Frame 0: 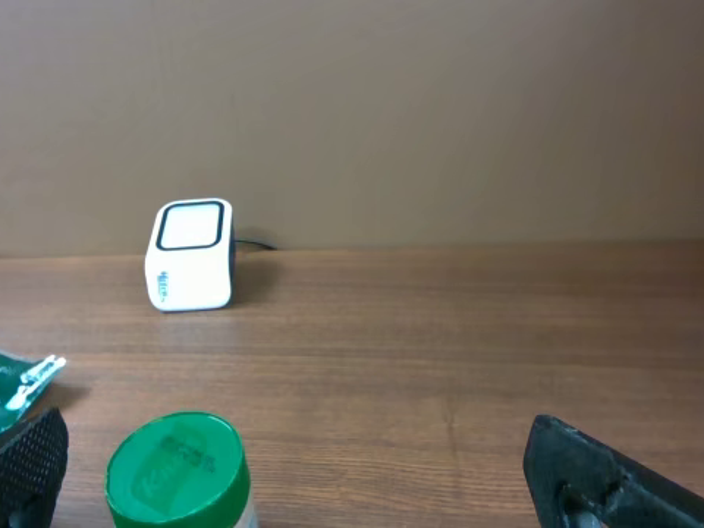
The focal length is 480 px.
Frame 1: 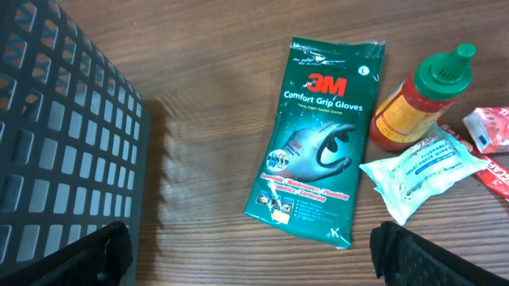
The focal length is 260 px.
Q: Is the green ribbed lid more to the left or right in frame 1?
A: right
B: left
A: A
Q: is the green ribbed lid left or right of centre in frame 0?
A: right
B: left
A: B
